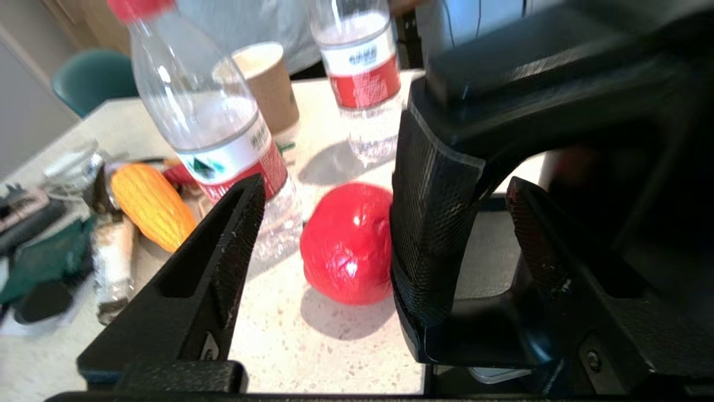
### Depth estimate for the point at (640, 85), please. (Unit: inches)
3.0 in

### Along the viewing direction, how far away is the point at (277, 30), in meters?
0.606 m

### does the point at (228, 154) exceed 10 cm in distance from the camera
Yes

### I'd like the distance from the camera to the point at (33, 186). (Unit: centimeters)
52.0 cm

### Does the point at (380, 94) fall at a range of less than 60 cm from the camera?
Yes

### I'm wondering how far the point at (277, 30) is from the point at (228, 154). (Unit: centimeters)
45.0 cm

